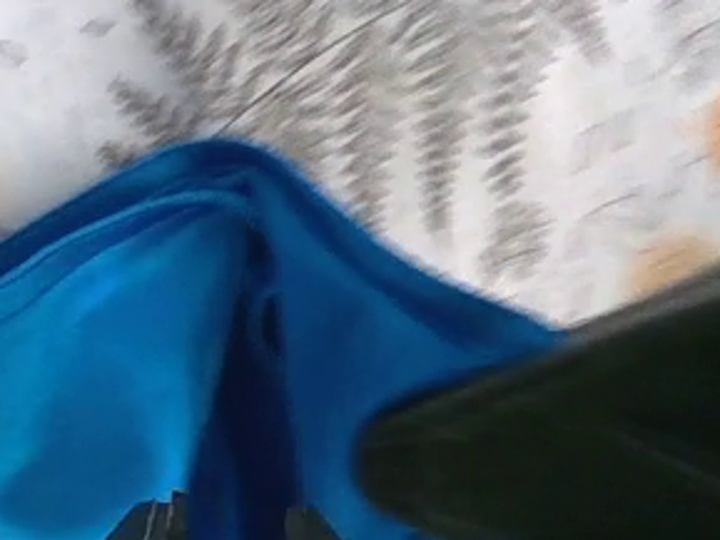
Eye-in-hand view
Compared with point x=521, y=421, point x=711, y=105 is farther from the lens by 6.2 inches.
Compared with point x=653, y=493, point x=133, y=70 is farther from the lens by 2.6 inches.
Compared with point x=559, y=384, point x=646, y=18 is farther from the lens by 5.7 inches.
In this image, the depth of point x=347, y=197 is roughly 9.1 inches.
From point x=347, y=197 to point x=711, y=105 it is 4.7 inches.
